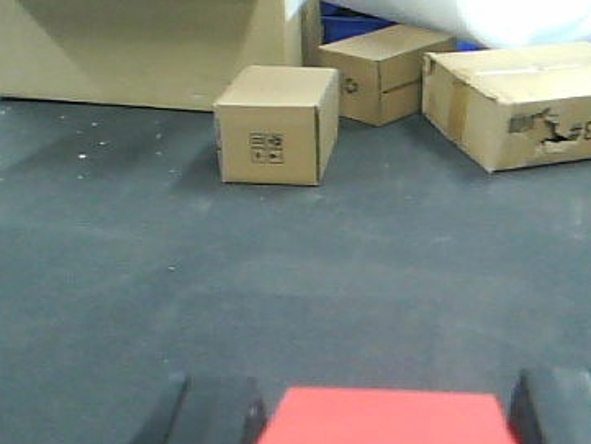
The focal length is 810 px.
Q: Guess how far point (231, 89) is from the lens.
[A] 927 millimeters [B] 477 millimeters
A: [A] 927 millimeters
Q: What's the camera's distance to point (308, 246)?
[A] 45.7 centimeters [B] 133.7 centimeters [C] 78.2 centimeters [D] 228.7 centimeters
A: [C] 78.2 centimeters
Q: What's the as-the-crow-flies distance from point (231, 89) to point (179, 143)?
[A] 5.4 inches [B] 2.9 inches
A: [A] 5.4 inches
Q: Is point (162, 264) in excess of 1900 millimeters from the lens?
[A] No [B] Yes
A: [A] No
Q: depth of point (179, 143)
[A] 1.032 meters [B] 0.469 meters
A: [A] 1.032 meters
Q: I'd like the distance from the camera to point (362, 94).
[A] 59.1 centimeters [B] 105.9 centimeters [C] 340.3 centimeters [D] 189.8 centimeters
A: [B] 105.9 centimeters
